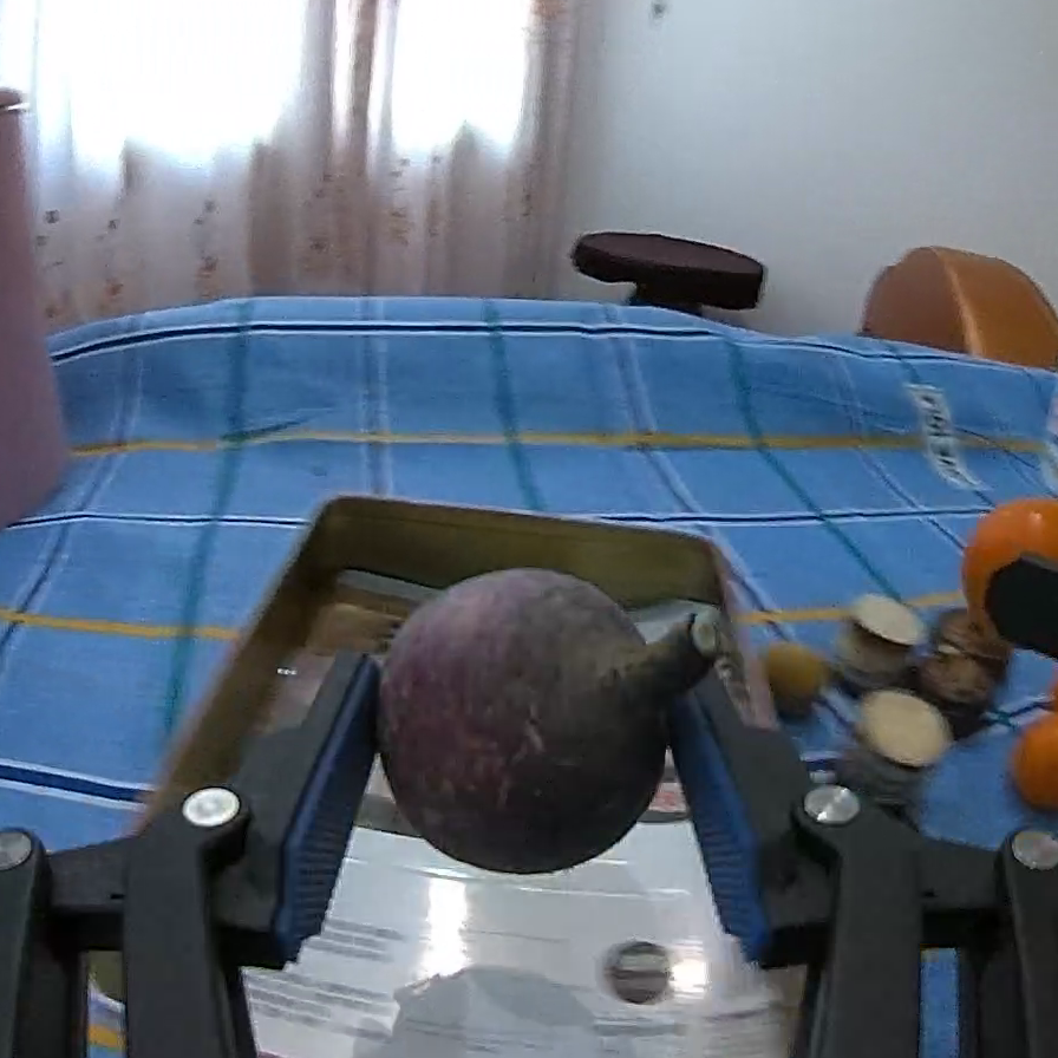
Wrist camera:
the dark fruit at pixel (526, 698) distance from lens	9 centimetres
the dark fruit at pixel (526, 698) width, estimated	4 centimetres
